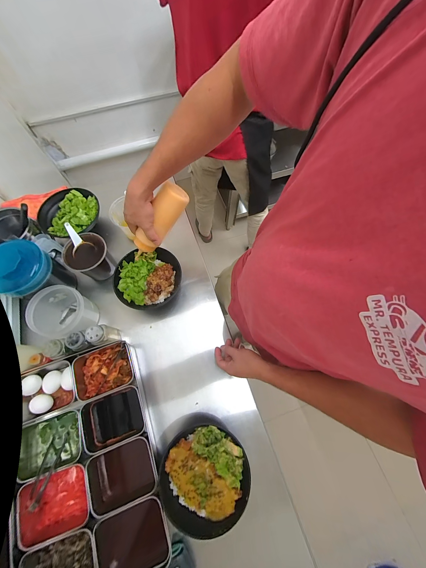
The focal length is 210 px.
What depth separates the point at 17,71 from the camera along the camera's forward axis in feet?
3.21

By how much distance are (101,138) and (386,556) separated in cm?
288.3

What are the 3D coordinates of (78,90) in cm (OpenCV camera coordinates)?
(-70.7, -102.0, 110.7)

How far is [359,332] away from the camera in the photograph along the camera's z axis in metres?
0.20

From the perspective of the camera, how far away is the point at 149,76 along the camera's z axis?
48.56 inches

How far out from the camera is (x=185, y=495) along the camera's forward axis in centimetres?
42.3

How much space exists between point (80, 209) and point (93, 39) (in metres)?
1.05

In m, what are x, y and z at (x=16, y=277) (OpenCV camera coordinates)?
(-0.447, -0.016, 0.477)

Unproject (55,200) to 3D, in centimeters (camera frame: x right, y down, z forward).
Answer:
(-50.0, -26.5, 66.6)

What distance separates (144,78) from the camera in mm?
1231

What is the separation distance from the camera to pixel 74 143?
1273 millimetres

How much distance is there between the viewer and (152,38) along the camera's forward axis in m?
1.14

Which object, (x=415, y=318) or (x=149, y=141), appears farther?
(x=149, y=141)

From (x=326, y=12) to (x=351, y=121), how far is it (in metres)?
0.11

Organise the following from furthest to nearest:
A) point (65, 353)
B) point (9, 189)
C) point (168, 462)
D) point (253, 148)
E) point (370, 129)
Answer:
1. point (9, 189)
2. point (253, 148)
3. point (65, 353)
4. point (168, 462)
5. point (370, 129)

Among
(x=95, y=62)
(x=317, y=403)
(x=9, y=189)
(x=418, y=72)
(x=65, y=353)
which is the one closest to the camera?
(x=418, y=72)

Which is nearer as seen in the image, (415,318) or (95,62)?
(415,318)

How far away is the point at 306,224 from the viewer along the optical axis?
0.782 ft

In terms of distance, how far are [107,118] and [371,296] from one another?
5.274ft

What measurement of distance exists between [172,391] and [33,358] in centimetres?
74.1

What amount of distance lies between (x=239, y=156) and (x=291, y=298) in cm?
69.3

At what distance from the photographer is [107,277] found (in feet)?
2.13
